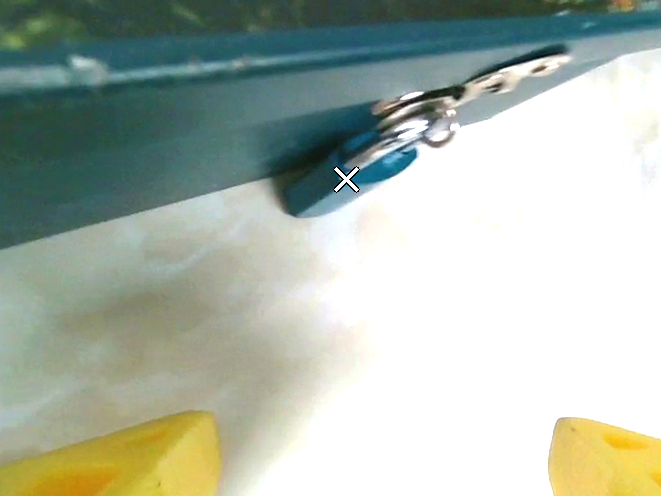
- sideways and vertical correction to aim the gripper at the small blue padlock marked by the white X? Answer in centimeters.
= 0.8 to the left and 4.1 up
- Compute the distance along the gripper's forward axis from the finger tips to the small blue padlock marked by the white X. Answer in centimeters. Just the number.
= 2.9
